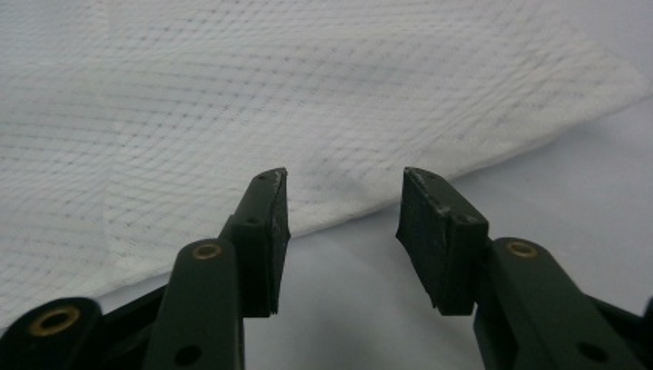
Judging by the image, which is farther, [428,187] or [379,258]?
[379,258]

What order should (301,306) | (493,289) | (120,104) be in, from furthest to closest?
(120,104), (301,306), (493,289)

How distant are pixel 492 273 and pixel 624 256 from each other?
0.242 feet

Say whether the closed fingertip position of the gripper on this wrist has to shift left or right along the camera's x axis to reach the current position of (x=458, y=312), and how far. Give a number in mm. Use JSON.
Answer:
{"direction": "right", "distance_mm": 22}

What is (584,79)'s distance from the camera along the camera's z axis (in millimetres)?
133

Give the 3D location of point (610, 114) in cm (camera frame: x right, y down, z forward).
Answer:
(10.8, -2.6, 12.6)

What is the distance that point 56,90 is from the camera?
0.589ft

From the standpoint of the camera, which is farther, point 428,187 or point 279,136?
point 279,136

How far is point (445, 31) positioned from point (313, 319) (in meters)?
0.139

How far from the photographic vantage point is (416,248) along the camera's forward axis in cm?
8.9

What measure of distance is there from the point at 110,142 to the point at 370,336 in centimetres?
15.3

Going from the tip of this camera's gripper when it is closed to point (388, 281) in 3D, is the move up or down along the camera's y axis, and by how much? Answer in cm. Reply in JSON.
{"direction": "down", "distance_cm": 2.7}

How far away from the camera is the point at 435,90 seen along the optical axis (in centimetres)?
14.6

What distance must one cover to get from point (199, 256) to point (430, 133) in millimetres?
99

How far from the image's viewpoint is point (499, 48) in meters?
0.147

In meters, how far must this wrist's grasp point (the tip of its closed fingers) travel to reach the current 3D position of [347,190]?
0.021

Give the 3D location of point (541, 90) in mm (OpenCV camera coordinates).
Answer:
(87, -38, 134)

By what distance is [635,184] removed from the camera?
0.376ft

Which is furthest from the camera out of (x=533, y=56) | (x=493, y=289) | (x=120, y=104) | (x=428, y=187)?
(x=120, y=104)

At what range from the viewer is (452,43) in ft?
0.499

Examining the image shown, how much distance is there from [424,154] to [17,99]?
0.216 meters

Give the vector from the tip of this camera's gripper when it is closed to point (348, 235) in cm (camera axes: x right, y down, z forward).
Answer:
(0.0, 1.2, 1.3)

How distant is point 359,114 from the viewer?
148 millimetres

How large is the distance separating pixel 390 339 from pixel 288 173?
0.071 metres

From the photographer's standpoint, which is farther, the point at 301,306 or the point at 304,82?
the point at 304,82

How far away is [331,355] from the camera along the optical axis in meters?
0.110

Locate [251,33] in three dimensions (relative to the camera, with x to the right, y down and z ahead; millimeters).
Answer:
(-39, -80, 176)
